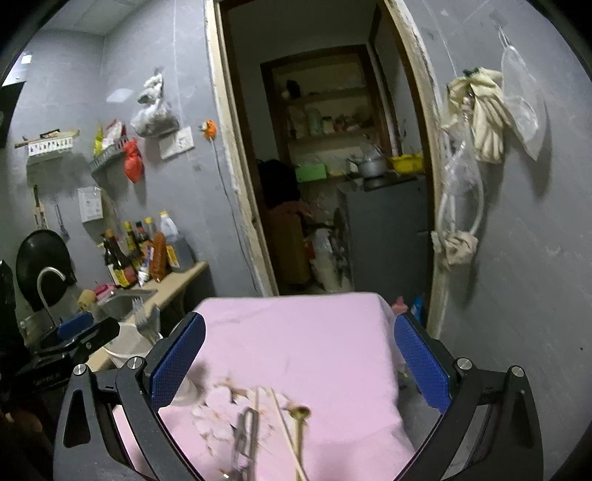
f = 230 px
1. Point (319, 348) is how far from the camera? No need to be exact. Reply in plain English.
Point (319, 348) is at a depth of 38 centimetres.
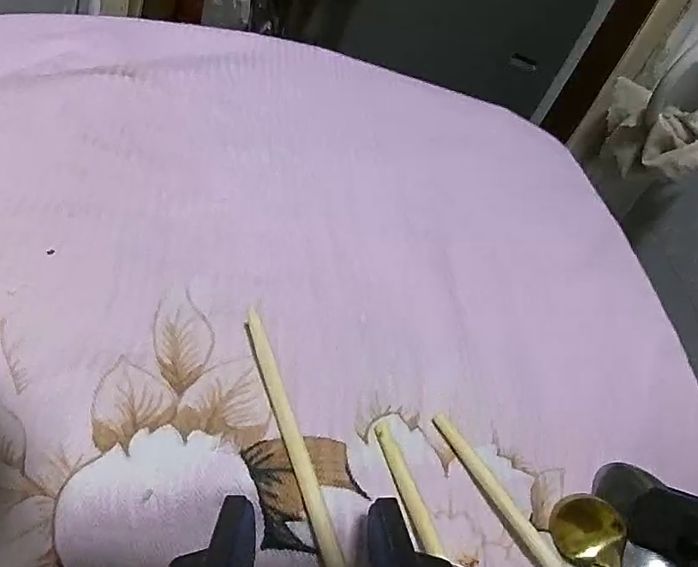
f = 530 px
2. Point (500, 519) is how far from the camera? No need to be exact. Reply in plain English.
Point (500, 519) is at a depth of 14 centimetres.
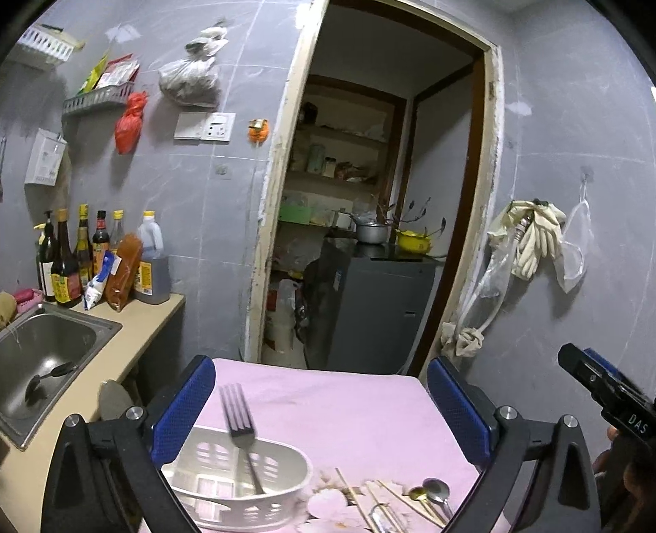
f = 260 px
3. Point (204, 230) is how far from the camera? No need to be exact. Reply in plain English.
Point (204, 230) is at a depth of 67 centimetres.
